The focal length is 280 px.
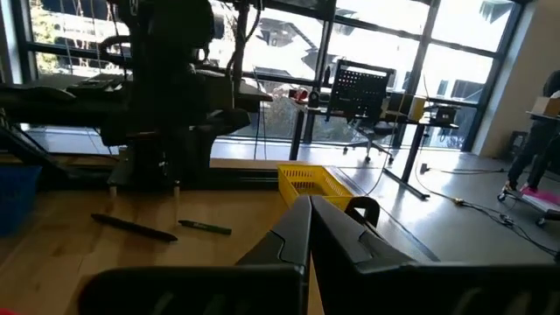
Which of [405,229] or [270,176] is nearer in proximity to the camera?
[270,176]

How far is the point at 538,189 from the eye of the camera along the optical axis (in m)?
3.30

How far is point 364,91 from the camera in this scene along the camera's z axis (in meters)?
2.37

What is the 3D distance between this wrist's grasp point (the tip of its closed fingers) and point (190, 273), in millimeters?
78

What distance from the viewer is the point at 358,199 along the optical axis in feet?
1.81

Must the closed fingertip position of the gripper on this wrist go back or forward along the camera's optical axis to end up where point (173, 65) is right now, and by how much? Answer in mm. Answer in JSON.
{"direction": "forward", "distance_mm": 246}

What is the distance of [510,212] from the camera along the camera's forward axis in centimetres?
290.1

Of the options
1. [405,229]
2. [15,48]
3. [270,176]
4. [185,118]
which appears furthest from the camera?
[15,48]

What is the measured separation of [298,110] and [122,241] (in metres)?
2.30

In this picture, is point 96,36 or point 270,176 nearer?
point 270,176

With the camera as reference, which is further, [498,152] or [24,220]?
[498,152]

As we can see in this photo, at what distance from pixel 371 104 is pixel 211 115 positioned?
2.25m

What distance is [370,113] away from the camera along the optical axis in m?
2.45

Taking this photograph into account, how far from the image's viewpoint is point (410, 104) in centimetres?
260.7

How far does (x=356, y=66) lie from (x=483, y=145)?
3803 mm

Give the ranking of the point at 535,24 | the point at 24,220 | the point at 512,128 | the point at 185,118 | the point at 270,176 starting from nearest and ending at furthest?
the point at 185,118, the point at 24,220, the point at 270,176, the point at 535,24, the point at 512,128

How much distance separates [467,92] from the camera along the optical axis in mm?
4501

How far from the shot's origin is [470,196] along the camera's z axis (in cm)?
317.4

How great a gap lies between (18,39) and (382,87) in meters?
3.48

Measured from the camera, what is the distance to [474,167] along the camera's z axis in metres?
4.30

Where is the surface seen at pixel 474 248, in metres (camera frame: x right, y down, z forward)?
(1.442, 0.695, 2.144)

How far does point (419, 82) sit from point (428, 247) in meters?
2.93

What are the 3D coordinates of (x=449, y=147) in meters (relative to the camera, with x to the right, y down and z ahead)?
(2.852, -0.183, 4.916)

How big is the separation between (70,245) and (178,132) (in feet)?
0.72

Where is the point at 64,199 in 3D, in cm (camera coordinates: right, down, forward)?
(-36.8, 7.0, 46.6)

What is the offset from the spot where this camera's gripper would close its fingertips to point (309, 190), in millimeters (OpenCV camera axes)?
(43, 55, 537)

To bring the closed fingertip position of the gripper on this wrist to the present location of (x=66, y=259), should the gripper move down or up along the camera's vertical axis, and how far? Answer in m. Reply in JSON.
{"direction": "down", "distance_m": 0.108}
